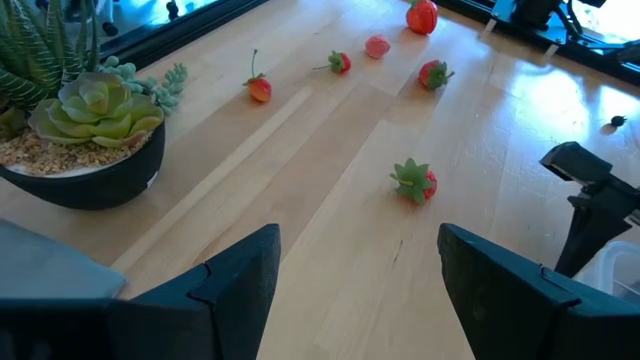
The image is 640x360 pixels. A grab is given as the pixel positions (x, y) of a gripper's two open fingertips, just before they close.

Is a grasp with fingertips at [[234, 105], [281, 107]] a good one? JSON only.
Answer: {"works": false, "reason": "misses"}

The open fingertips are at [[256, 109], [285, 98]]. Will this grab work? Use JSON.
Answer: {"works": false, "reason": "misses"}

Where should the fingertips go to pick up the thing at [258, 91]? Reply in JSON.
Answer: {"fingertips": [[236, 92], [281, 95]]}

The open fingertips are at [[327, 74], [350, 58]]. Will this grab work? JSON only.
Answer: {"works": true}

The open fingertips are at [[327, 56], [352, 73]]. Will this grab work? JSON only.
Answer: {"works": true}

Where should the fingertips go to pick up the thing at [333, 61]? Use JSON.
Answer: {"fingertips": [[317, 56], [359, 76]]}

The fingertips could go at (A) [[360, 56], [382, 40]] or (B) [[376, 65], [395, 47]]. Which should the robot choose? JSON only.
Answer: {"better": "A", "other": "slips"}

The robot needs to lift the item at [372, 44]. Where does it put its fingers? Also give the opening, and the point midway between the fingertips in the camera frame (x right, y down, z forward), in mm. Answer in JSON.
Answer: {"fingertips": [[361, 41], [393, 57]], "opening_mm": 50, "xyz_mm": [75, -185, 444]}

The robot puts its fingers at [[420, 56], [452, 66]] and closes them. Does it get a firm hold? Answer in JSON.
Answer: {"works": false, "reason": "misses"}

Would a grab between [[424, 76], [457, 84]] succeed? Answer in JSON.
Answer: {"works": false, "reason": "finger_hits_object"}

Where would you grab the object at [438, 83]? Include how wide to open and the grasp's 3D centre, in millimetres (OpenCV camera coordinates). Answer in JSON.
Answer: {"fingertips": [[414, 74], [448, 87]], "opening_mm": 47, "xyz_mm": [139, -132, 414]}

